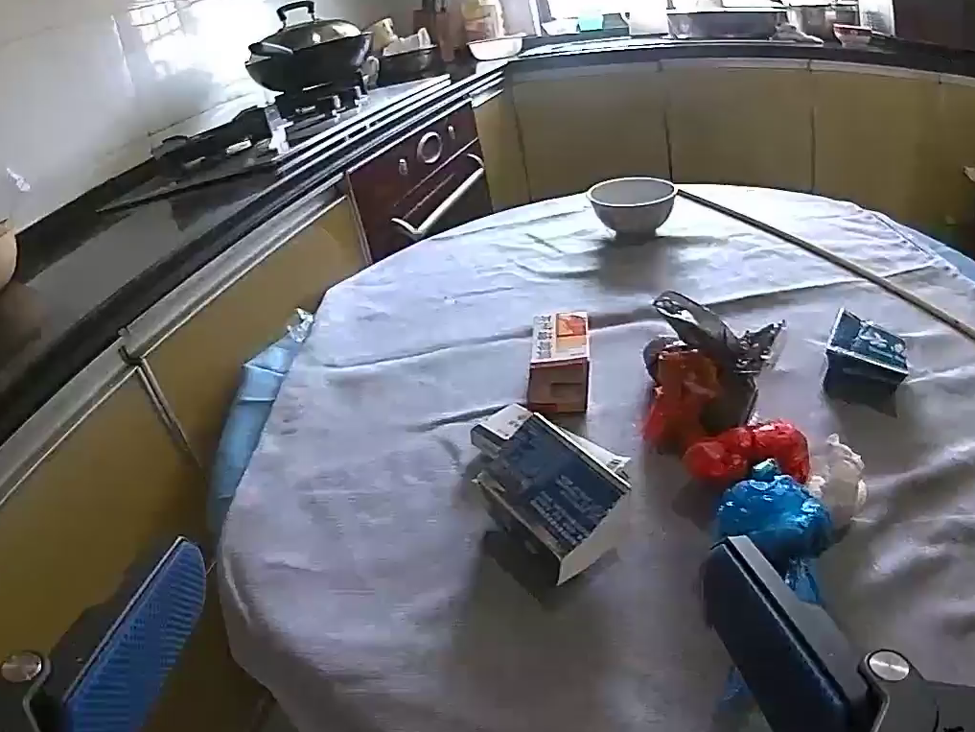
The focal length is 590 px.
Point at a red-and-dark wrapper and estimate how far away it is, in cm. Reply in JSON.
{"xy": [700, 374], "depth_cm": 38.1}
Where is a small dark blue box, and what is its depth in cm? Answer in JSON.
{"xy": [867, 355], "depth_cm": 37.8}
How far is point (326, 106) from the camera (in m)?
1.00
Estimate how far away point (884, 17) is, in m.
1.17
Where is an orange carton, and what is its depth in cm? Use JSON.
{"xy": [560, 359], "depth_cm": 45.1}
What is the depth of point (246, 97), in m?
1.36
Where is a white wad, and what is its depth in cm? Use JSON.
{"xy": [840, 472], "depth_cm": 29.7}
